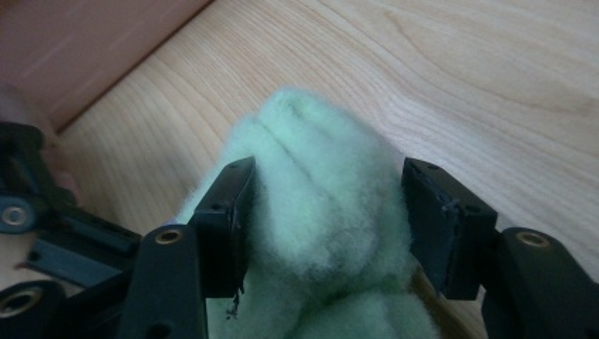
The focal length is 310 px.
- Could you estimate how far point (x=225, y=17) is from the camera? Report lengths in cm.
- 20.8 centimeters
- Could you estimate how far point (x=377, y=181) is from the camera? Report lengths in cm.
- 8.3 centimeters
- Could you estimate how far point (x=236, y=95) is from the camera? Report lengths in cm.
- 16.9 centimeters
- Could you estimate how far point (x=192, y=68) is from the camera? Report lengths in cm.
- 19.5 centimeters
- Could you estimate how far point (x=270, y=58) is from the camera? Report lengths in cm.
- 17.3 centimeters
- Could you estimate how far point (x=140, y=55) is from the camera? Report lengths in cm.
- 21.5 centimeters
